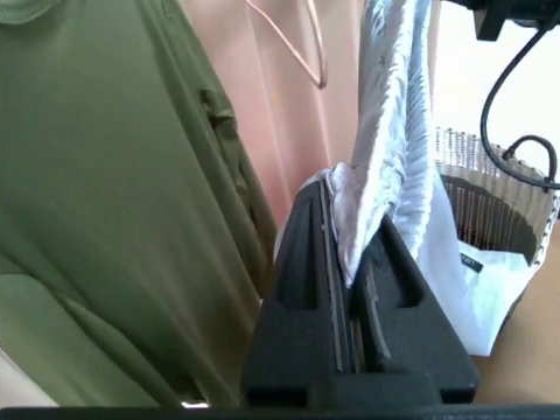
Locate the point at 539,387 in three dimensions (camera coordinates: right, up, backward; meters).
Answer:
(0.637, -0.438, -0.867)

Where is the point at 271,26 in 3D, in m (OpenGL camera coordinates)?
(-0.016, 0.345, -0.703)

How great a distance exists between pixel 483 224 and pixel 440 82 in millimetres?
467

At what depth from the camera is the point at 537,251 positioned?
0.913 metres

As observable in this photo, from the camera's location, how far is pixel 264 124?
78.7 centimetres

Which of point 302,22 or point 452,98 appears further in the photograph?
point 452,98

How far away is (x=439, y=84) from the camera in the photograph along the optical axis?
115.8 centimetres

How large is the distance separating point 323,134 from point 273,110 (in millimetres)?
151

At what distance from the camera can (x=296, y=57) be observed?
2.480 feet

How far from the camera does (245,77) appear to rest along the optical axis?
0.721 m

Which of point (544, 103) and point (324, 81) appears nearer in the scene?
point (324, 81)

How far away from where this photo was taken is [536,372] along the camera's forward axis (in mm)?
894

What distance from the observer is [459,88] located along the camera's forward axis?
3.902 feet

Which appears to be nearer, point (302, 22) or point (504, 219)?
point (302, 22)

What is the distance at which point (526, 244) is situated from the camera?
0.976m

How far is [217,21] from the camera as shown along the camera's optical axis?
64.6 cm

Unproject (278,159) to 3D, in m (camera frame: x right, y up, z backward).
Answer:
(-0.004, 0.114, -0.842)

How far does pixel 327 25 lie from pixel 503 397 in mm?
960

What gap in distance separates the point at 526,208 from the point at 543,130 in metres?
0.349

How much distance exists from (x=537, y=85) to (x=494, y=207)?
1.331 feet

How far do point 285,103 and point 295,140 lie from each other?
0.297 ft
